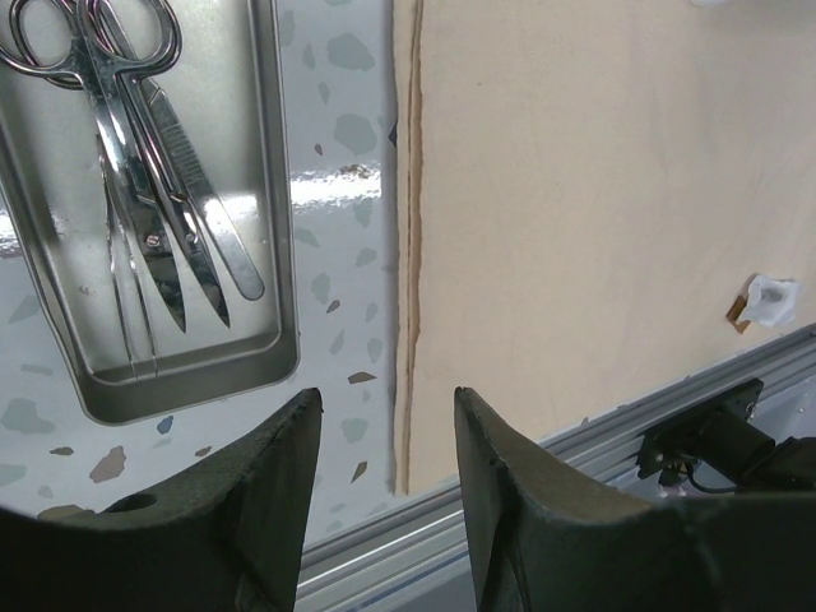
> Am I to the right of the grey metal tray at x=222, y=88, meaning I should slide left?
Yes.
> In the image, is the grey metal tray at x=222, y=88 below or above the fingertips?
Above.
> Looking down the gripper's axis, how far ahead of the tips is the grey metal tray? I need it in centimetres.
10.9cm.
